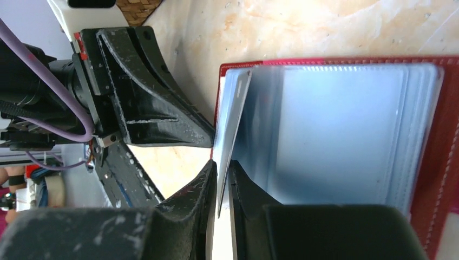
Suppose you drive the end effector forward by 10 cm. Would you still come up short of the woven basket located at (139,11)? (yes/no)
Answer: Yes
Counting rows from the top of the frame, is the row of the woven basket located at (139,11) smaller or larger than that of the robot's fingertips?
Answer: Smaller
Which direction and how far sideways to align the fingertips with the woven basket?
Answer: 10.2 cm left
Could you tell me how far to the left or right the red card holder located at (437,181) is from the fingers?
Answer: 9.2 cm right
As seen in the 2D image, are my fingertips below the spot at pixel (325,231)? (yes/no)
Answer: No
